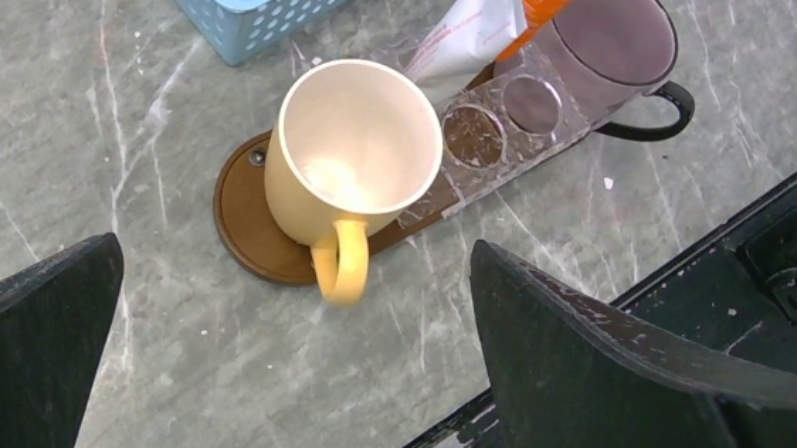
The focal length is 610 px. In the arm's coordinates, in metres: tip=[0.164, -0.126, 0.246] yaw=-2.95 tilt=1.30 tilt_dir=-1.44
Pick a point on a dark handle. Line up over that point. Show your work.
Dark handle: at (672, 92)
Going straight down, the gripper lands at: (211, 364)
Gap right in the image: about 0.259 m
Gap up in the image: about 0.160 m
Image right, in the arm's axes = (cos(yaw), sin(yaw)) = (cos(-2.95), sin(-2.95)) = (-0.982, -0.190)
Image up, in the arm's axes = (-sin(yaw), cos(yaw)) = (0.190, -0.982)
Move = gap right * image right + gap up * image up = 0.259 * (-0.982, -0.190) + 0.160 * (0.190, -0.982) = (-0.224, -0.206) m
Goal = tip + move = (0.164, -0.126) + (-0.224, -0.206) = (-0.060, -0.332) m
Length of the move = sqrt((-0.224)^2 + (-0.206)^2) = 0.304 m
Lined up before the move (within 0.02 m)? 0.304 >= 0.02, so no
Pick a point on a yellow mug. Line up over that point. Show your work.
Yellow mug: at (356, 138)
Going straight down, the gripper lands at: (211, 364)
Gap right in the image: about 0.066 m
Gap up in the image: about 0.121 m
Image right, in the arm's axes = (cos(yaw), sin(yaw)) = (cos(-2.95), sin(-2.95)) = (-0.982, -0.190)
Image up, in the arm's axes = (-sin(yaw), cos(yaw)) = (0.190, -0.982)
Move = gap right * image right + gap up * image up = 0.066 * (-0.982, -0.190) + 0.121 * (0.190, -0.982) = (-0.042, -0.131) m
Goal = tip + move = (0.164, -0.126) + (-0.042, -0.131) = (0.122, -0.257) m
Length of the move = sqrt((-0.042)^2 + (-0.131)^2) = 0.138 m
Lined up before the move (within 0.02 m)? 0.138 >= 0.02, so no
